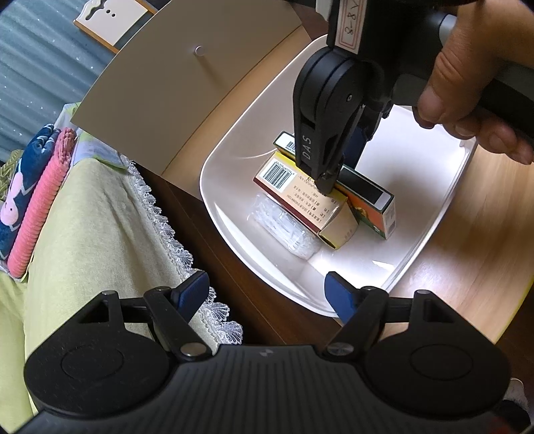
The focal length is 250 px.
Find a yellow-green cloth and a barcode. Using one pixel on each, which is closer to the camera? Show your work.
Yellow-green cloth: at (99, 241), depth ≈ 33.0 cm
Barcode: at (279, 175), depth ≈ 26.7 cm
Depths: 26.7 < 33.0
Answer: barcode
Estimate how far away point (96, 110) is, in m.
0.28
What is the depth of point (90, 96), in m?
0.26
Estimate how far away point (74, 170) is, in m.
0.54
